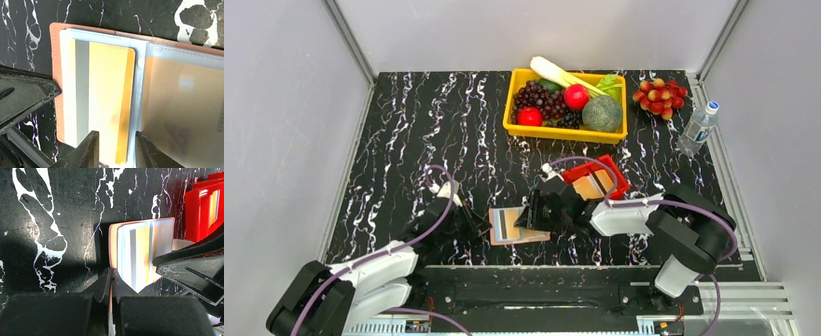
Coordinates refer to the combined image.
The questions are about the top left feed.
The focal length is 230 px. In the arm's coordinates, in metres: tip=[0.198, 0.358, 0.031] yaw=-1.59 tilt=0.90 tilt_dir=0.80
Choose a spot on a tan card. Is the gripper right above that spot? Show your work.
Tan card: at (196, 114)
Spot straight below the gripper: (131, 132)
Offset right in the picture ≈ 0.045 m
Offset up in the picture ≈ 0.023 m
Picture right, in the arm's axes = (cos(yaw), sin(yaw)) = (cos(-1.59), sin(-1.59)) = (-0.019, -1.000)
Picture up, in the arm's axes = (-sin(yaw), cos(yaw)) = (1.000, -0.019)
Move = offset right · picture right + offset up · picture up = 0.045 · (-0.019, -1.000) + 0.023 · (1.000, -0.019) = (0.022, -0.045) m
Goal = tip + move = (0.198, 0.358) + (0.022, -0.045) = (0.220, 0.313) m
Length of the move = √(0.022² + (-0.045)²) = 0.050 m
Lined up (within 0.02 m)? 0.050 ≥ 0.02, so no
